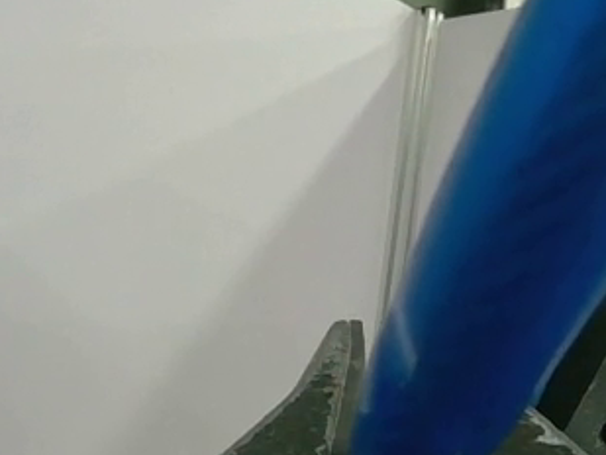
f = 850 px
the surface at (403, 336) camera distance:
3 inches
the surface at (414, 301) vs the surface at (199, 365) farther:
The surface at (199, 365)
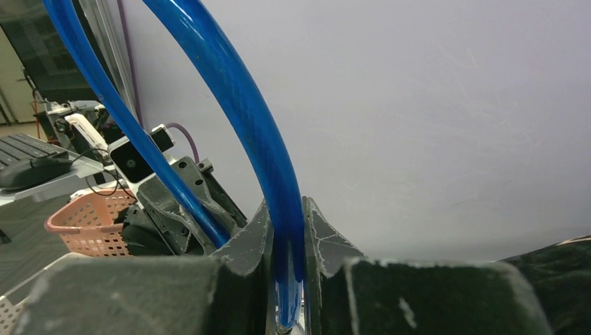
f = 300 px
the surface at (384, 61) camera distance:
22 inches
the surface at (239, 185) vs the surface at (317, 84) farther:
The surface at (239, 185)
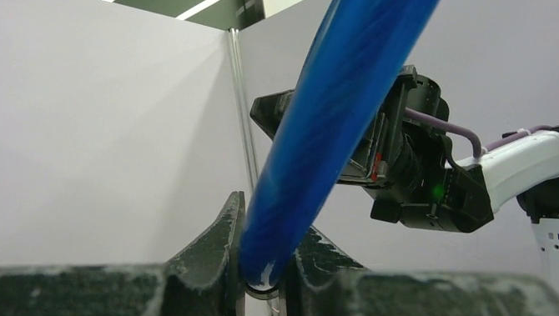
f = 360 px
the surface at (222, 192) camera distance:
42 inches
the surface at (11, 68) vs the surface at (254, 183) farther:
The surface at (254, 183)
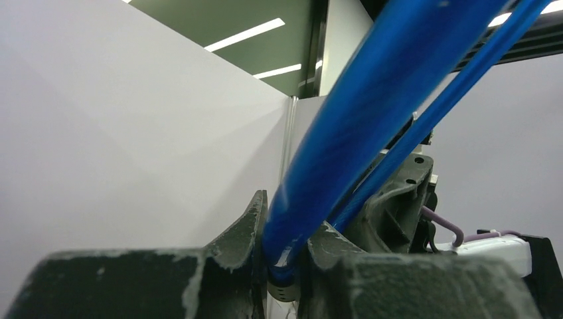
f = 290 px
the surface at (154, 79) camera distance:
31 inches
the surface at (440, 145) vs the surface at (324, 16) farther:
The surface at (324, 16)
